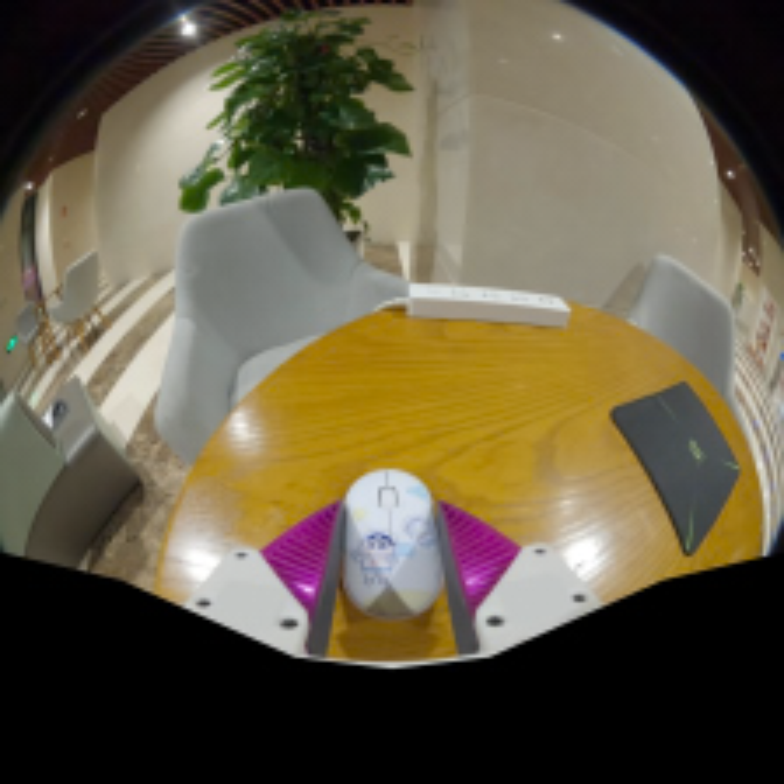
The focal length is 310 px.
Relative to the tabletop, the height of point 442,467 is 0.0 centimeters.
